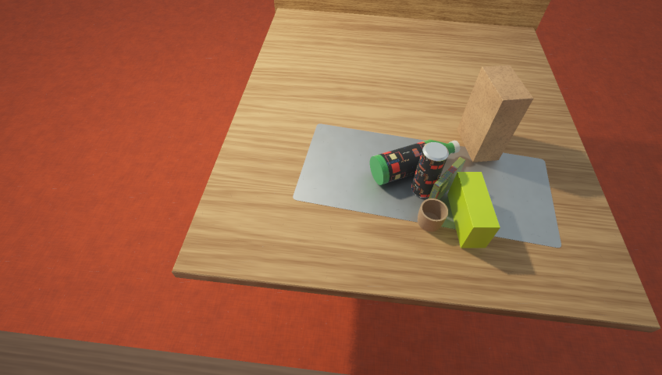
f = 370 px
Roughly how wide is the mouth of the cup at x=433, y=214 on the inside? 5.1cm.
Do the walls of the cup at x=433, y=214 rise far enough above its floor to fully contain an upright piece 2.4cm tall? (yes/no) Yes.
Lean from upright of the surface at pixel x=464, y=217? 0 deg.
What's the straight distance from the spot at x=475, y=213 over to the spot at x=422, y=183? 13.2cm.
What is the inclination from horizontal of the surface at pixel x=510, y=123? 90 deg.
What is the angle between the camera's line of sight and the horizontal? 52 deg.
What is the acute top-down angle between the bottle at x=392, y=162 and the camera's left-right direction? 22 deg.
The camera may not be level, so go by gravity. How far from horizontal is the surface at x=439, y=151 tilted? 0 deg.
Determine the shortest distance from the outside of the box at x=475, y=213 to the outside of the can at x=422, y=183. 3.1cm.
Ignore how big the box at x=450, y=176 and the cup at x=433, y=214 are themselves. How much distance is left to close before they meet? 0.7cm.
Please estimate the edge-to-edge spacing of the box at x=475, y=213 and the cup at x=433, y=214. 2.6cm.
